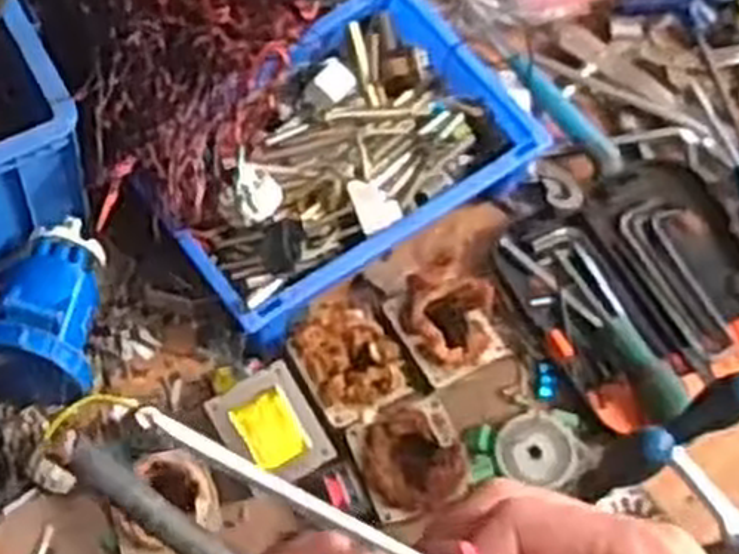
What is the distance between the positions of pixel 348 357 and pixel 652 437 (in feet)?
0.792

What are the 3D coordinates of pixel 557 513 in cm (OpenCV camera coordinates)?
(5.1, 6.7, 33.5)

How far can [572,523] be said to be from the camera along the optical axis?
1.092ft

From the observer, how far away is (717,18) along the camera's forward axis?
1.158m

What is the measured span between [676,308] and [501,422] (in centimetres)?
19.1

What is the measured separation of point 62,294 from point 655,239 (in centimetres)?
52.2

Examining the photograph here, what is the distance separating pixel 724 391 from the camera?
836mm

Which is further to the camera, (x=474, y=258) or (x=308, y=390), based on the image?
(x=474, y=258)

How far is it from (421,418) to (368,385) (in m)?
0.049

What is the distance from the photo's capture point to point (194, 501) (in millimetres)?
854

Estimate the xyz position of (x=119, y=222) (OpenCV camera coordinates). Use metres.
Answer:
(-0.221, -0.048, 0.974)

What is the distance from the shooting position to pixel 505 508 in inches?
13.33

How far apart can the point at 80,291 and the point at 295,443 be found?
21.0cm

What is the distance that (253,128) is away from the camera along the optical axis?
3.185 ft

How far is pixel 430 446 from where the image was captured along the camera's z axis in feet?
2.978

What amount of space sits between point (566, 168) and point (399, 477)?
0.344 metres

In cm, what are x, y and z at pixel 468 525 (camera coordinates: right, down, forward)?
(2.7, 7.2, 34.0)

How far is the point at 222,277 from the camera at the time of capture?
0.898 meters

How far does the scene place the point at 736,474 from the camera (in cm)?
101.5
